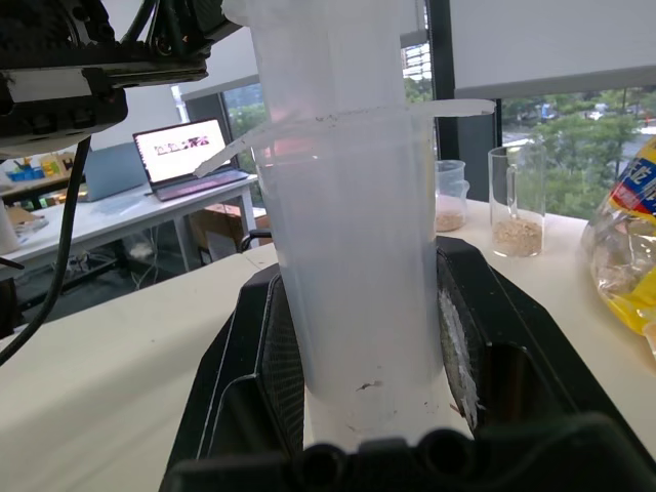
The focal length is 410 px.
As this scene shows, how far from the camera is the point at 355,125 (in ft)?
0.224

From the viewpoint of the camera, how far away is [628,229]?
0.293 meters

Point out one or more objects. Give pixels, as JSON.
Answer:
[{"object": "clear barrel", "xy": [349, 256]}]

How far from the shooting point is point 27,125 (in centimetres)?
10.8

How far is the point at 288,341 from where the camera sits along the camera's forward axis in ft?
0.268

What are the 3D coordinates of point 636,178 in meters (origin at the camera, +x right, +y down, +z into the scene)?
(0.228, -0.049, 0.293)

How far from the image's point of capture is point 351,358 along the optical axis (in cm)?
8.3

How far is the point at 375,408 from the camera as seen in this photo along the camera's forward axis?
0.287ft

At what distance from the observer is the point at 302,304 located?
0.270 feet

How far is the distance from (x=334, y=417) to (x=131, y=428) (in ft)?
0.894

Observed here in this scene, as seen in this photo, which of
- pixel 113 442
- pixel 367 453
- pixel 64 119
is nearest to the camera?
pixel 367 453

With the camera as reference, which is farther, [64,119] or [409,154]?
[64,119]

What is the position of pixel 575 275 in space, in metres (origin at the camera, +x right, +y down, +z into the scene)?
(0.253, 0.030, 0.404)

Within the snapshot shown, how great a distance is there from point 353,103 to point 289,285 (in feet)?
0.122

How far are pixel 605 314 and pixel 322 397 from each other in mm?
342

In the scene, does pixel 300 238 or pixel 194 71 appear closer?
pixel 300 238

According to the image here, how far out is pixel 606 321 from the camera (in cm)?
32.9

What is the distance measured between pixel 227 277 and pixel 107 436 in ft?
0.933
